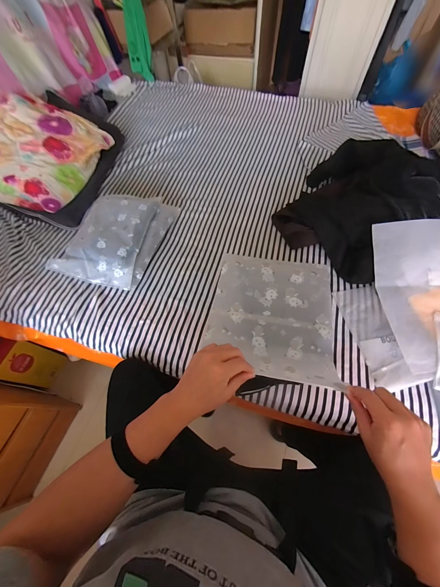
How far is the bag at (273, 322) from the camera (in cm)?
53.2
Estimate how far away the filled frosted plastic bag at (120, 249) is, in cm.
82.6
